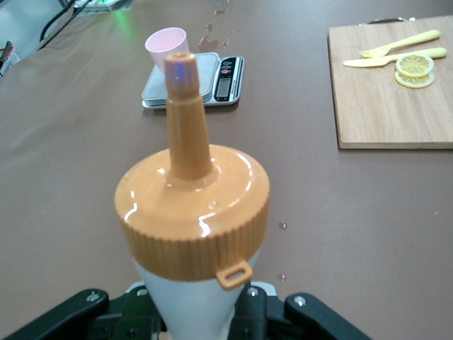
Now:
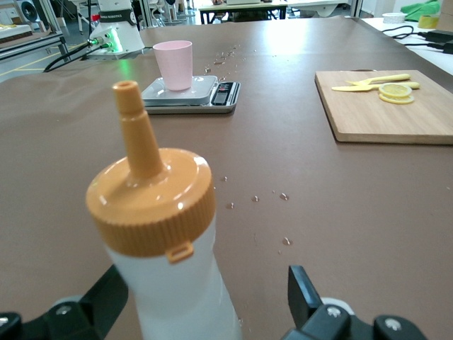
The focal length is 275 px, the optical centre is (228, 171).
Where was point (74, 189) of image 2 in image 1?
[106, 217]
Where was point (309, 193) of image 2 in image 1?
[305, 221]
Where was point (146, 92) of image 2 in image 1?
[147, 87]
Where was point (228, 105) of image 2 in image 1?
[231, 101]
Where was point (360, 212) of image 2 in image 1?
[347, 243]
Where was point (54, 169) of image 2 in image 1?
[84, 193]
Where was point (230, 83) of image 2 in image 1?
[233, 60]
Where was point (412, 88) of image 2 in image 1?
[436, 59]
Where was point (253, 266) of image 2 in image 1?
hidden
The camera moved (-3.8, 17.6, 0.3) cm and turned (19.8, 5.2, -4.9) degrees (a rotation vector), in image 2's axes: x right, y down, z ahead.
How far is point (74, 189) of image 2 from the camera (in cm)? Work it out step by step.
Same point in image 1: (106, 217)
Lens distortion: small
With the camera's turn undone = (106, 217) rotated by (-19.8, -5.2, 4.9) degrees = (48, 316)
Disparity in y = 316 − 189 = 127 px
Pixels from centre = 316 − 171 = 145 px
Depth = (focal length × move down − pixels from centre × move ahead) ÷ disparity = (275 × 17.6 − 145 × 0.3) ÷ 127 = (4840 − 43.5) ÷ 127 = 4796.5 ÷ 127 = 37.8 cm
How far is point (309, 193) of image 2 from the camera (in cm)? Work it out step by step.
Same point in image 1: (305, 221)
Lens distortion: small
With the camera's turn undone = (305, 221) rotated by (-19.8, -5.2, 4.9) degrees = (278, 334)
Disparity in y = 334 − 193 = 141 px
Pixels from centre = 334 − 171 = 163 px
Depth = (focal length × move down − pixels from centre × move ahead) ÷ disparity = (275 × 17.6 − 163 × 0.3) ÷ 141 = (4840 − 48.9) ÷ 141 = 4791.1 ÷ 141 = 34.0 cm
